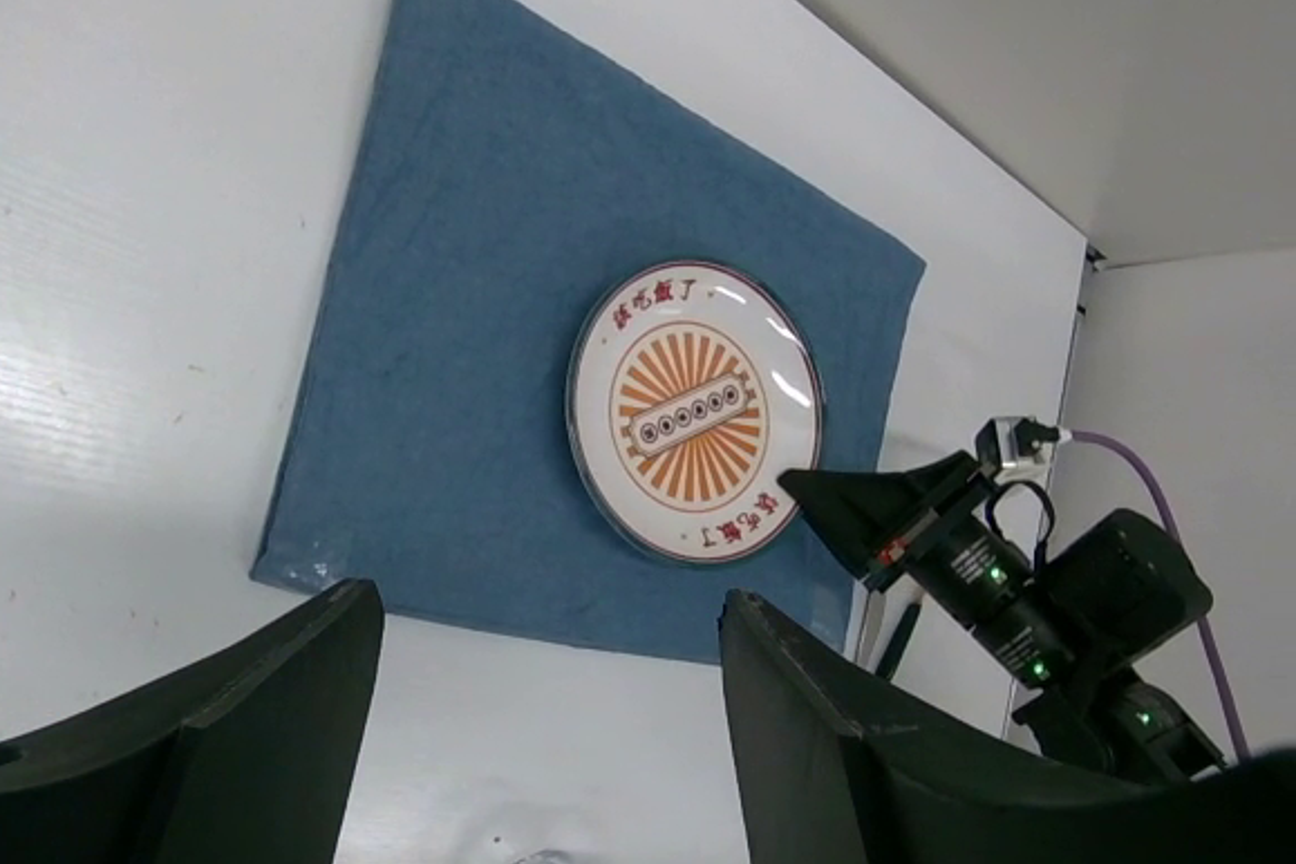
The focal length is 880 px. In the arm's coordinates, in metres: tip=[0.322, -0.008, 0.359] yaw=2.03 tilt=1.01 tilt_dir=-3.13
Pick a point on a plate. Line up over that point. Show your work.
Plate: pixel (692, 408)
Spot straight below the gripper: (169, 524)
Gap right in the image ~ 0.309 m
Gap up in the image ~ 0.074 m
Image right, in the arm's axes = (cos(yaw), sin(yaw)) = (cos(2.03), sin(2.03)) = (-0.443, 0.896)
Image up, in the arm's axes = (-sin(yaw), cos(yaw)) = (-0.896, -0.443)
Move = gap right * image right + gap up * image up = 0.309 * (-0.443, 0.896) + 0.074 * (-0.896, -0.443) = (-0.203, 0.244) m
Goal = tip + move = (0.322, -0.008) + (-0.203, 0.244) = (0.119, 0.236) m
Distance to move = sqrt((-0.203)**2 + 0.244**2) = 0.317 m
Already lined up (within 0.02 m)? 0.317 >= 0.02, so no
